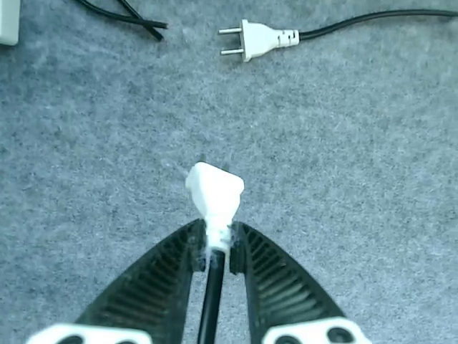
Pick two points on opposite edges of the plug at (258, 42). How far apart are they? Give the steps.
Actual span ≈ 1.9 cm
Opposite edges: (252, 23), (263, 54)
Span in pixels = √((263 − 252)² + (54 − 23)²) = 33 px
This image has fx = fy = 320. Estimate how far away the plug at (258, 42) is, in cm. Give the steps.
Distance = focal length × actual span ÷ span in pixels = 320 × 1.9 ÷ 33 = 18.4 cm
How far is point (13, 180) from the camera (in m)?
0.210
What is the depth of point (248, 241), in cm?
12.1
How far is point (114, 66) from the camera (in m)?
0.205
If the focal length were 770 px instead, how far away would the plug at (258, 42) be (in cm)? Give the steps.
Distance = focal length × actual span ÷ span in pixels = 770 × 1.9 ÷ 33 = 44.3 cm
